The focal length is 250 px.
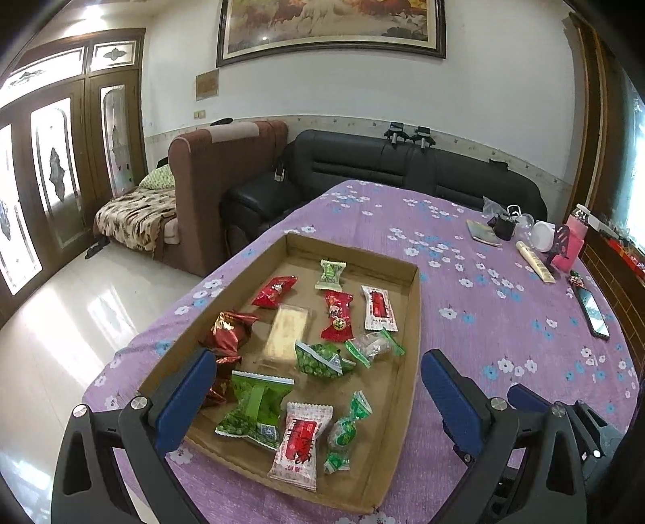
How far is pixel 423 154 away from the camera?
1304 millimetres

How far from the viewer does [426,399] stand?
0.672 feet

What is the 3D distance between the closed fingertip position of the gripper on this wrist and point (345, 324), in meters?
0.13

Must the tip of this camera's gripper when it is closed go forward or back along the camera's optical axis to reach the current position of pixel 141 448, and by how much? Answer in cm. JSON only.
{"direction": "back", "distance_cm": 8.8}

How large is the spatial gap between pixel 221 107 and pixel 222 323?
2.37m

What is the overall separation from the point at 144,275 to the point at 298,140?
1483mm

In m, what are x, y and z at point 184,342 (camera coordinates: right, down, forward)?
(-0.127, 0.061, 0.205)

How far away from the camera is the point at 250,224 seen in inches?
51.64

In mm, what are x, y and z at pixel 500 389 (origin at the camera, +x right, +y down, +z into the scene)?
(205, 126, 203)

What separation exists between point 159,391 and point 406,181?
61.81 inches

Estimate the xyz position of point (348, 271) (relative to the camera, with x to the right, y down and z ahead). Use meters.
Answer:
(0.043, -0.009, 0.358)

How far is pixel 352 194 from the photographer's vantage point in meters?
0.64

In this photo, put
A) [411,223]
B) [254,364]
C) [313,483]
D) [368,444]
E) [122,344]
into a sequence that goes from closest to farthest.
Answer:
[313,483] → [368,444] → [254,364] → [411,223] → [122,344]

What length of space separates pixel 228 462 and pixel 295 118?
204.9 cm

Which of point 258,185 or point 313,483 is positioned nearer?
point 313,483

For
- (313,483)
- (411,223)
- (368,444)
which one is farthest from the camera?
(411,223)

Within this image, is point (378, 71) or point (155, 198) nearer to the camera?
point (378, 71)

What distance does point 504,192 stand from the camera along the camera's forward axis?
1178mm

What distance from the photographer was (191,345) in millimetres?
214

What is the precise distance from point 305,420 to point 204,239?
1.37m

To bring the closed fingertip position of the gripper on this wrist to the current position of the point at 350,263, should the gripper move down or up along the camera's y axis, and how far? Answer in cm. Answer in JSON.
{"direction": "up", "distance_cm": 5.6}

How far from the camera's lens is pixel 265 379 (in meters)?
0.19

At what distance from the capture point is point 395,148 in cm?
135.3

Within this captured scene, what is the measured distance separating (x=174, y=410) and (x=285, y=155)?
1809mm

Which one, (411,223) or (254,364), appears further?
(411,223)

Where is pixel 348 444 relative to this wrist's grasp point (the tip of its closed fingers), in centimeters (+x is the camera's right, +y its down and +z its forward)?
(2.3, 9.3, 2.9)

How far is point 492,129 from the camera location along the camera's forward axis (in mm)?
1150
